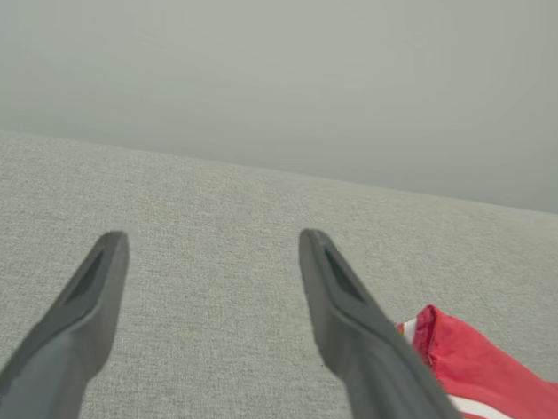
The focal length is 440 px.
### The spot at x=506, y=159: less than 56 centimetres from camera?
1. No
2. Yes
1.

### which one is more distant the spot at x=173, y=131 or the spot at x=58, y=416
1. the spot at x=173, y=131
2. the spot at x=58, y=416
1.

### From this vantage point, how far off is the spot at x=435, y=25?
1. 144.7 centimetres
2. 67.7 centimetres
3. 31.7 centimetres
4. 14.8 centimetres
2.

